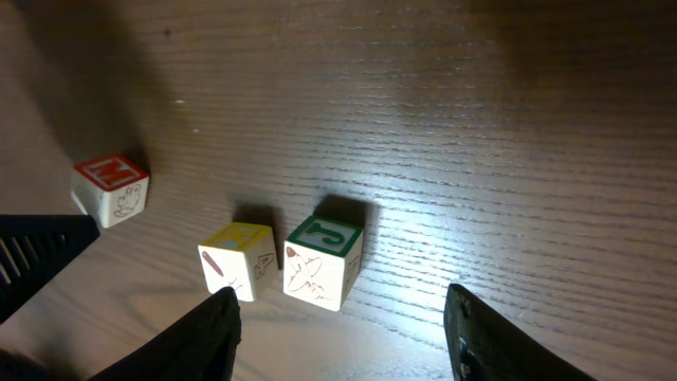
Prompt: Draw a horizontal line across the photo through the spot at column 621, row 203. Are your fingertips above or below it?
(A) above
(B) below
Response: B

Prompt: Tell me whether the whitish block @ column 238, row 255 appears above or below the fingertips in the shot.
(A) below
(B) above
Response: B

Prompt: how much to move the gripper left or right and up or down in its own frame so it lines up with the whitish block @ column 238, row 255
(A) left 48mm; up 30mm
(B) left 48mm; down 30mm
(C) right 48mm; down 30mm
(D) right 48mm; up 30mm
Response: B

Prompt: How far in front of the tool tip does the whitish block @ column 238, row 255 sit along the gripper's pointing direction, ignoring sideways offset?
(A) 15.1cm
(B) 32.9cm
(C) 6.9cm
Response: C

